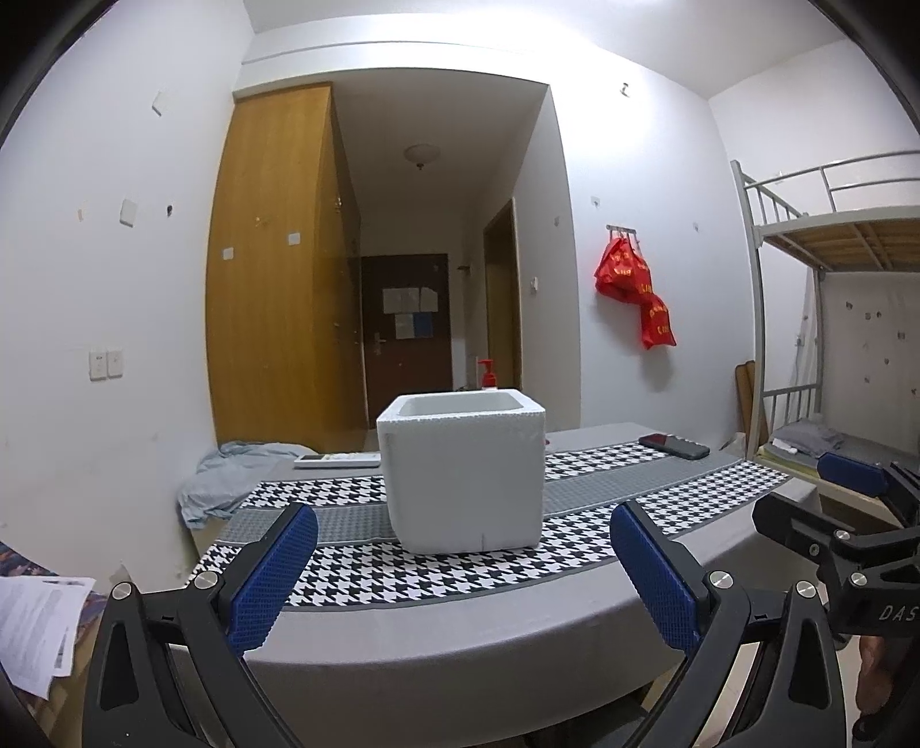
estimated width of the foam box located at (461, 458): 16.8 cm
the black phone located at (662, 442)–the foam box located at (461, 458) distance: 54.8 cm
